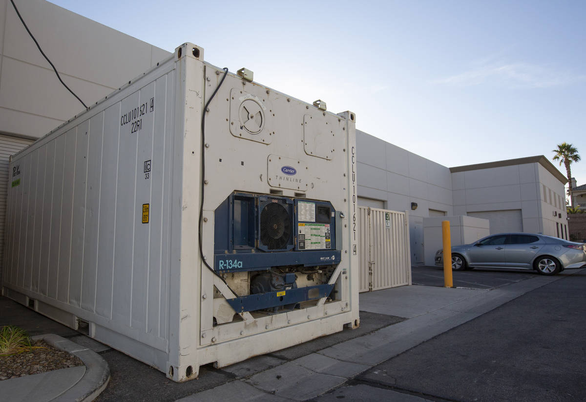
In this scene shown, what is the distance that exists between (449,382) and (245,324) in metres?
1.94

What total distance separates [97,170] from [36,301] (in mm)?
3198

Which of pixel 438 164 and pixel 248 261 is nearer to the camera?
pixel 248 261

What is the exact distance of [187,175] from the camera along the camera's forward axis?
3.35 metres

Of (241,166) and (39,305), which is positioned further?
(39,305)

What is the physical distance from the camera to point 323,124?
16.4ft

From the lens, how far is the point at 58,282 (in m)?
5.39

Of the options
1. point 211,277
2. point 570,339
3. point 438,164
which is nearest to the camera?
point 211,277

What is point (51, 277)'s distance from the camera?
5.63 m

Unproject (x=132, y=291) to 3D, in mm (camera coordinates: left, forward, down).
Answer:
(1613, 3775, 916)

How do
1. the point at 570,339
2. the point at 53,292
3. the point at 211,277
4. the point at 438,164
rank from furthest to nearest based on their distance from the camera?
the point at 438,164 → the point at 53,292 → the point at 570,339 → the point at 211,277

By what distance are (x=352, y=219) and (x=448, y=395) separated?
2638mm

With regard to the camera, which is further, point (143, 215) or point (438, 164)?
point (438, 164)

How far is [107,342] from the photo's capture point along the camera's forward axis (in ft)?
13.7

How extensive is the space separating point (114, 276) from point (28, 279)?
360cm

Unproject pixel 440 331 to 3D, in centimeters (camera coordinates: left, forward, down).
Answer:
(-197, 504, 176)

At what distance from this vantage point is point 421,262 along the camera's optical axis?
18375 mm

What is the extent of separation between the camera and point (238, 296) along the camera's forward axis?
3.81m

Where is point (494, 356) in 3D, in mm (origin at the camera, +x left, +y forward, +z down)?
(-2094, 3895, 1618)

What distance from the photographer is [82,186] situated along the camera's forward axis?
16.2 feet

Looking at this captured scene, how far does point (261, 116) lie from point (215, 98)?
651mm

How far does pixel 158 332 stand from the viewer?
341 centimetres

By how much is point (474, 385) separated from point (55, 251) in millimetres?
5621
